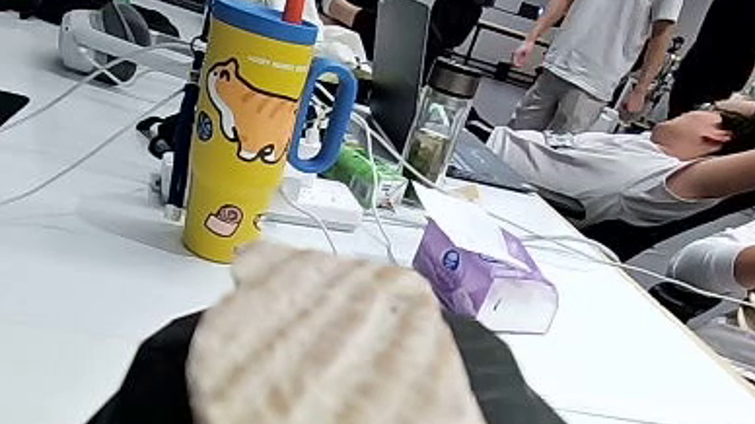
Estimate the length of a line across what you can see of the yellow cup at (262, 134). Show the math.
Actual span ≈ 13.4 cm
Edges: (195, 125), (340, 146)
Span in the image = √((340 - 195)² + (146 - 125)²) = 147 px
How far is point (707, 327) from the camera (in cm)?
108.7
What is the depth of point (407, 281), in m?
0.084
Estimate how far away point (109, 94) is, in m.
0.863
